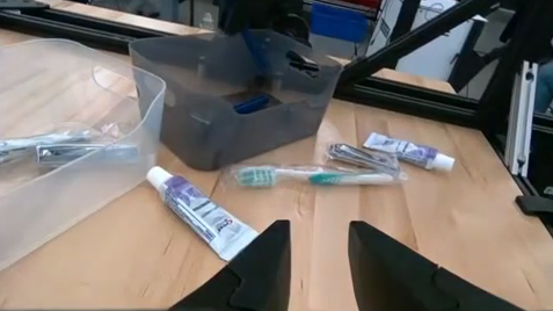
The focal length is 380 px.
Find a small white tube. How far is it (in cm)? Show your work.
Position in the image: (419, 154)
Edge pixels: (369, 138), (452, 166)
Size in pixels = sqrt((452 - 369)^2 + (166 - 138)^2) = 88 px
Physical size: about 9.9 cm
Distance = focal length * physical size / size in pixels = 380 * 9.9 / 88 = 42.8 cm
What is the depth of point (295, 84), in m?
0.479
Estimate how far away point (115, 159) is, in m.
0.279
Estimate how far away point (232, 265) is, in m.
0.077
